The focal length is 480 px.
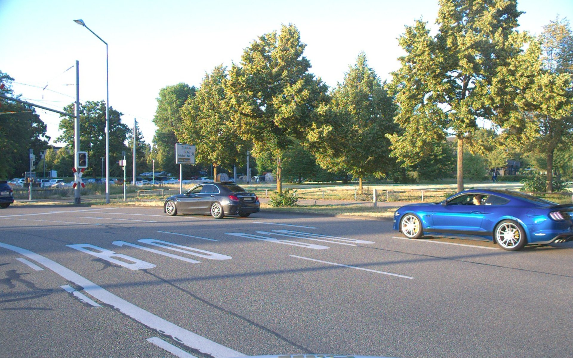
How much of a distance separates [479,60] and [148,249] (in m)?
13.3

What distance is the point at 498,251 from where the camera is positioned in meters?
10.6

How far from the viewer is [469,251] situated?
1044 centimetres

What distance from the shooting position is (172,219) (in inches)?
721

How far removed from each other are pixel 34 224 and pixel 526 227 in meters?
14.8

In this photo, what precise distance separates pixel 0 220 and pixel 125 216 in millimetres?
4420

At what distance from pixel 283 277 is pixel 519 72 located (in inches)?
530

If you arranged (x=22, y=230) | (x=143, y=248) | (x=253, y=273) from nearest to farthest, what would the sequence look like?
(x=253, y=273)
(x=143, y=248)
(x=22, y=230)

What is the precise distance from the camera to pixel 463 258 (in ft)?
31.6

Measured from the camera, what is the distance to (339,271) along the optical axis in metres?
8.10

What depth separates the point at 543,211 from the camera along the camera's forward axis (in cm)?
1050

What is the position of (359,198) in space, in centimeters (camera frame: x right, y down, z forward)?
(427, 133, 3007)

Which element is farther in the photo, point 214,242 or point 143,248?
point 214,242

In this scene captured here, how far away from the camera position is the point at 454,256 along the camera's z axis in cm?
988

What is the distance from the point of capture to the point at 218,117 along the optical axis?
3593cm

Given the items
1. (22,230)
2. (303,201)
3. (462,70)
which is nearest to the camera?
(22,230)

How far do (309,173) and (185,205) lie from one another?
4995 cm

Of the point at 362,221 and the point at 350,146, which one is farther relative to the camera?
the point at 350,146

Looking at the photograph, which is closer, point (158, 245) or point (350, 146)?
point (158, 245)

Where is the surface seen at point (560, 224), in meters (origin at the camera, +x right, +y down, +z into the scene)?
(5.76, 0.99, 10.29)

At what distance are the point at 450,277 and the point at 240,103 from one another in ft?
57.7

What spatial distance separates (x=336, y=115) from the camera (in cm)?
2571

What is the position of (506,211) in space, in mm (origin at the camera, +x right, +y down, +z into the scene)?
(4978, 784, 11136)
